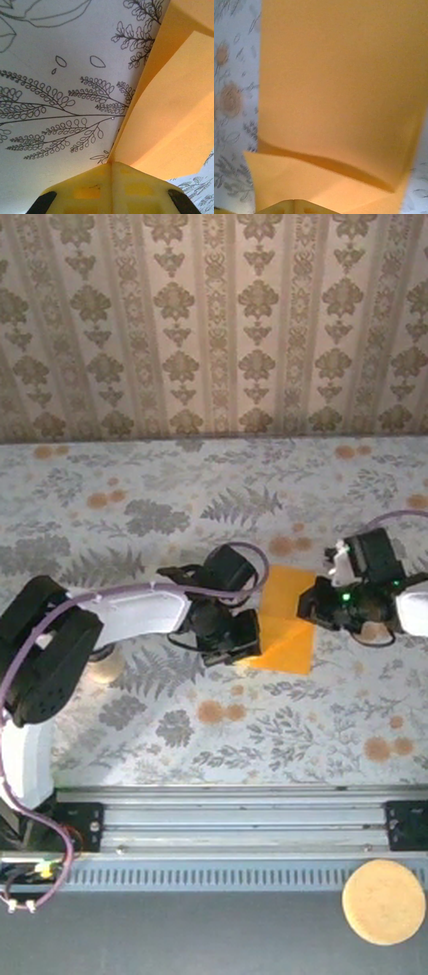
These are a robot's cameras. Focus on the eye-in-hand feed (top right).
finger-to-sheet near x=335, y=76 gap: 7.2 centimeters
